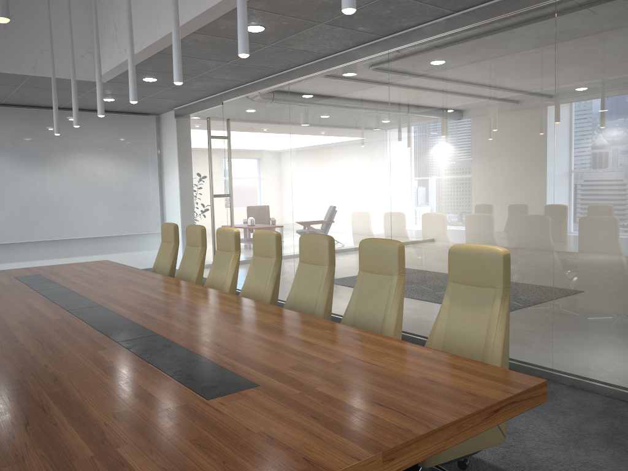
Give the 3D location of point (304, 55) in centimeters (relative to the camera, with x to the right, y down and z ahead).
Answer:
(-12, -230, 694)

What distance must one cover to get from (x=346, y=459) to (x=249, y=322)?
1990 millimetres

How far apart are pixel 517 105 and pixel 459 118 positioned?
2.13 feet

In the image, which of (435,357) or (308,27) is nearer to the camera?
(435,357)

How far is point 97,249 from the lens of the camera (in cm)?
1116

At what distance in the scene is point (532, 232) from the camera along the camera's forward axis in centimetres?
498

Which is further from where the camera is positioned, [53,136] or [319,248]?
[53,136]

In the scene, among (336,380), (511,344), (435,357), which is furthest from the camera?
(511,344)

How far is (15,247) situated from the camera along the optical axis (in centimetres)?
1025

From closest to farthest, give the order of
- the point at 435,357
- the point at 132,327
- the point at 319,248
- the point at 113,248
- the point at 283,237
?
1. the point at 435,357
2. the point at 132,327
3. the point at 319,248
4. the point at 283,237
5. the point at 113,248

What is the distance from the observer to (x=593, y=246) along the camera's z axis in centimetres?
455

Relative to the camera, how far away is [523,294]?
16.7ft

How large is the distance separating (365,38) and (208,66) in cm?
234

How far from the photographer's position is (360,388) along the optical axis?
2.42 meters

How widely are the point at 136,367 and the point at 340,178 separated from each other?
466cm

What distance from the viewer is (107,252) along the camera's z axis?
1128 cm

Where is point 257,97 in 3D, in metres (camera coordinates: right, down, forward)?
(-0.89, -2.16, 8.51)

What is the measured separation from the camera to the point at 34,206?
33.5ft

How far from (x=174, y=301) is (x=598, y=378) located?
3.62 m

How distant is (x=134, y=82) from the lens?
4955 millimetres

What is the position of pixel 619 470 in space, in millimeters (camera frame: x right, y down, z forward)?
(1896, 1455, 3372)

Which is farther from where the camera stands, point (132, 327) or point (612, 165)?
point (612, 165)

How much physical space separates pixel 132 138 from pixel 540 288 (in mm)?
8949
